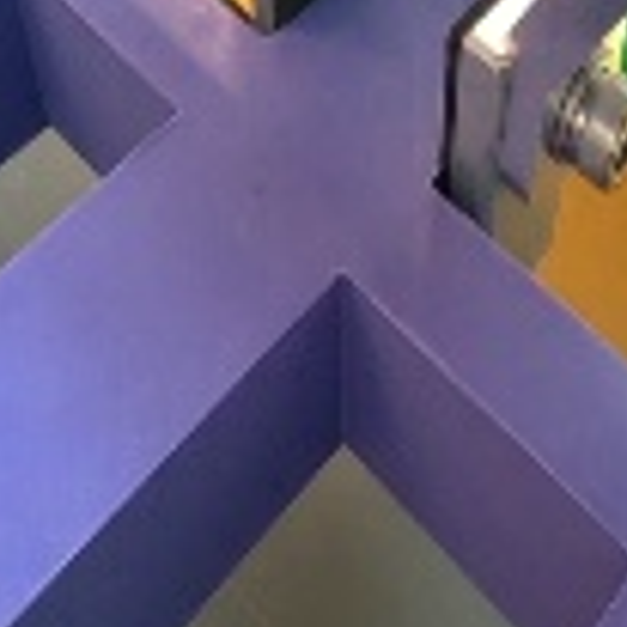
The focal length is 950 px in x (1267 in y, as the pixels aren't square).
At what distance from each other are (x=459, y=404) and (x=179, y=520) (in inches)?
1.49

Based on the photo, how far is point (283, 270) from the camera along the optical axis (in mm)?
128

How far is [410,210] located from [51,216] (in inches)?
6.00

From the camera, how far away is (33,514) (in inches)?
4.39

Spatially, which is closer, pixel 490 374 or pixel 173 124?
pixel 490 374

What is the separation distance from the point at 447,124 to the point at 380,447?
0.038m

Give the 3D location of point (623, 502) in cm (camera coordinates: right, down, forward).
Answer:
(3.7, 1.7, 11.1)

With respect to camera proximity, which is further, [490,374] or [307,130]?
[307,130]

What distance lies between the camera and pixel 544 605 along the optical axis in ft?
0.420

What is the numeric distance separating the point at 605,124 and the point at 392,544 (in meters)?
0.110

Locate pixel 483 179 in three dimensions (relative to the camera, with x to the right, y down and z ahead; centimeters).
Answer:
(2.4, -1.4, 13.2)

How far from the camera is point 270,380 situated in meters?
0.126

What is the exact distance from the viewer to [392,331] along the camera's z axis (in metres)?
0.125

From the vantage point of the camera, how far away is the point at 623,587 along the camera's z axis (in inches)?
4.38

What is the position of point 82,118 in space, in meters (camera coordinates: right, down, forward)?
(-0.042, -0.026, 0.176)

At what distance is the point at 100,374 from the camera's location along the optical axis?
0.121m

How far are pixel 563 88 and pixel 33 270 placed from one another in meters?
0.072

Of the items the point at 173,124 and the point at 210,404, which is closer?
the point at 210,404

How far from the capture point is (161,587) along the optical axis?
0.416ft

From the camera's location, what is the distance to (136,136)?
0.524 ft

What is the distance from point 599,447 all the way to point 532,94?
0.113ft
